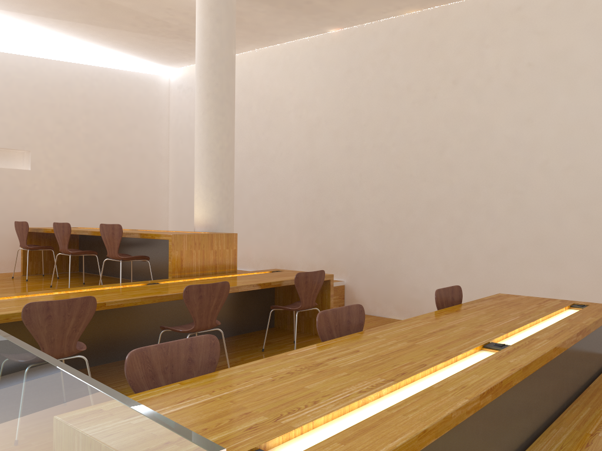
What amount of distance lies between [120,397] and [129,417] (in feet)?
0.22

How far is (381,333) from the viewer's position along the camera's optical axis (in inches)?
94.0

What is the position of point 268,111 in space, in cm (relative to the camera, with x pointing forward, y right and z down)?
(727, -45, -159)

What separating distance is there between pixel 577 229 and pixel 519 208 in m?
0.54

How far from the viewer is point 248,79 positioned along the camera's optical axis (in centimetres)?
752

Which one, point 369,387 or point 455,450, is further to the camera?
point 369,387

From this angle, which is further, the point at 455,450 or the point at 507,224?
the point at 507,224

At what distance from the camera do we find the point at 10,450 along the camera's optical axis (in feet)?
4.85

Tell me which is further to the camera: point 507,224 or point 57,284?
point 57,284

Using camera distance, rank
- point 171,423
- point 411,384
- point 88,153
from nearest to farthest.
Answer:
point 171,423 < point 411,384 < point 88,153

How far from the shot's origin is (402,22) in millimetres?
5893

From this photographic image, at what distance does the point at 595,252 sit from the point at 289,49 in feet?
14.7

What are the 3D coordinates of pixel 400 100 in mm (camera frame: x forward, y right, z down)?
(5907, 1129, -1422)

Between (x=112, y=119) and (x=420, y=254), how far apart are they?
5.15 metres

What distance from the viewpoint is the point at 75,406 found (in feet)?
3.78

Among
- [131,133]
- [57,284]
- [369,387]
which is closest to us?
[369,387]

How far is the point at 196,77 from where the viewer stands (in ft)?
18.2

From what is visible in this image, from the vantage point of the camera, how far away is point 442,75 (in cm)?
558

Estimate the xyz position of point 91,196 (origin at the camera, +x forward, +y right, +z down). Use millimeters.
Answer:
(7760, -3120, -433)

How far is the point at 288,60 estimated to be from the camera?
23.0 feet

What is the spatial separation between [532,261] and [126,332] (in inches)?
147

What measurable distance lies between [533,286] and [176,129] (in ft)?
19.9

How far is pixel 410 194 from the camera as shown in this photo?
19.1 feet
